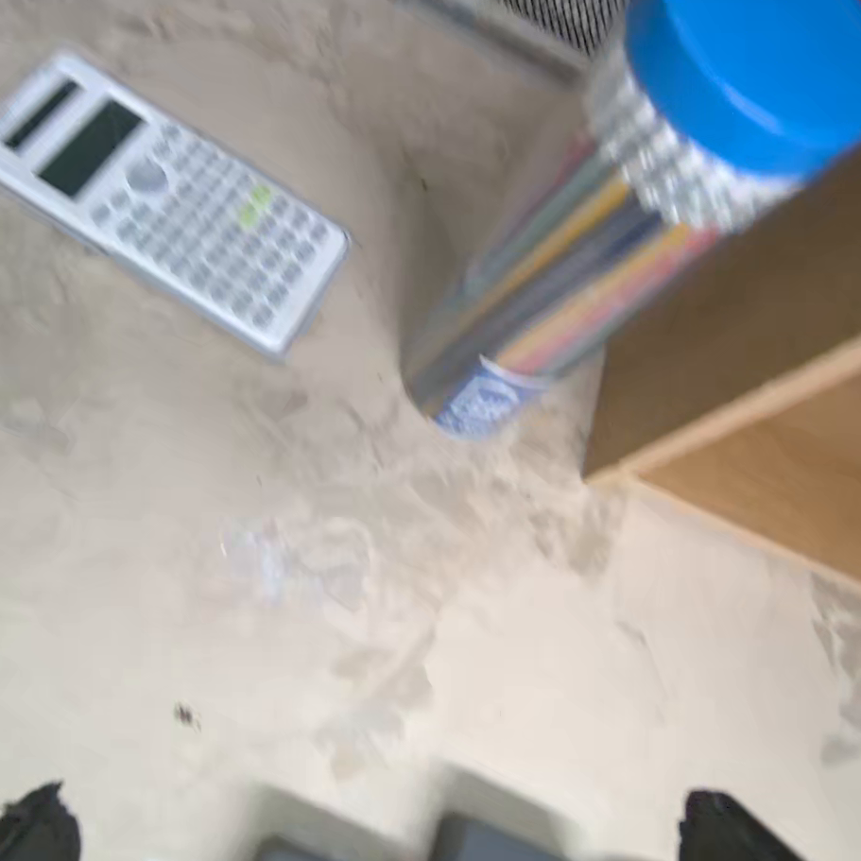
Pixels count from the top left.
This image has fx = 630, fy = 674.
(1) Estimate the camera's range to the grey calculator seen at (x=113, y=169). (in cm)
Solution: That's 31.0 cm.
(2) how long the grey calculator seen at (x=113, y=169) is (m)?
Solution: 0.173 m, roughly.
